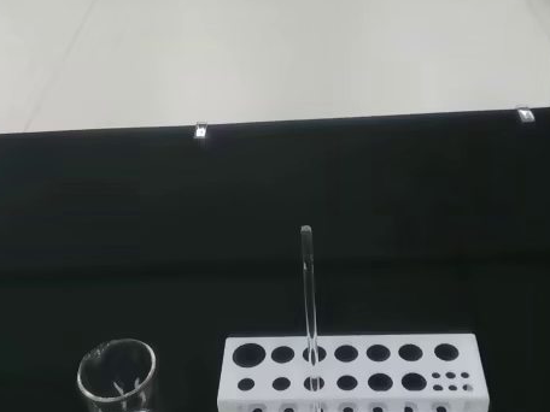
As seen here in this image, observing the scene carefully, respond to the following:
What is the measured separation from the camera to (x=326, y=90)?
2683mm

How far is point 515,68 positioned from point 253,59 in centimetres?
99.9

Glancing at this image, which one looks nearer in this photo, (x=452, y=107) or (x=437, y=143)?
(x=437, y=143)

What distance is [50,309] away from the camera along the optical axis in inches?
33.61

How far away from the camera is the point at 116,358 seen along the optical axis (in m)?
0.684

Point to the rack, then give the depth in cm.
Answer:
(350, 400), 62.0 cm

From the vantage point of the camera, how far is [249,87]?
274.7cm

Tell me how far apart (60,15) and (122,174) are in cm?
258.7

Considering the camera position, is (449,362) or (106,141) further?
(106,141)

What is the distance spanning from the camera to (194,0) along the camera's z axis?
3432 mm

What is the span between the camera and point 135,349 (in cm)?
67.8

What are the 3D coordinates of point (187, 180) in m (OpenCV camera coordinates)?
(-0.123, -0.037, 1.039)

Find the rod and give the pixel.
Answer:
(308, 306)

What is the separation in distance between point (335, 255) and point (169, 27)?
2.523 meters

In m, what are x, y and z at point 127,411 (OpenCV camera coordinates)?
(-0.126, 0.177, 0.643)

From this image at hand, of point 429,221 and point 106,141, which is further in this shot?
point 106,141

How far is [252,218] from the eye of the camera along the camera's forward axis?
960 mm

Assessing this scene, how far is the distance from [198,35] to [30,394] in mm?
2536

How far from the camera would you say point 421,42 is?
9.616 ft
